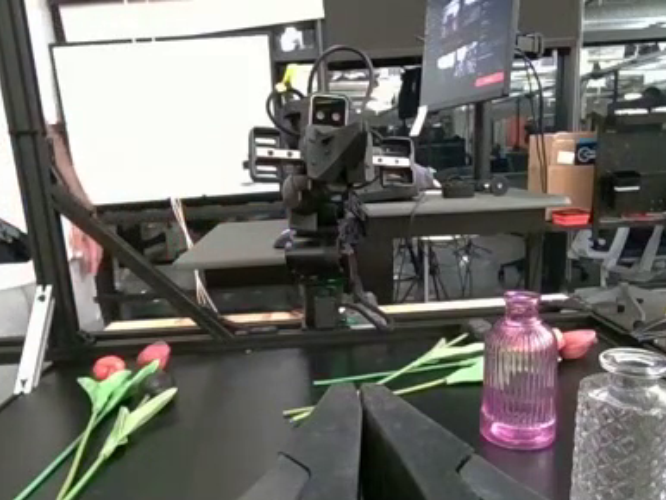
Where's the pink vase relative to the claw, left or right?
Right
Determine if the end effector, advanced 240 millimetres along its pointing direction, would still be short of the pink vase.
Yes
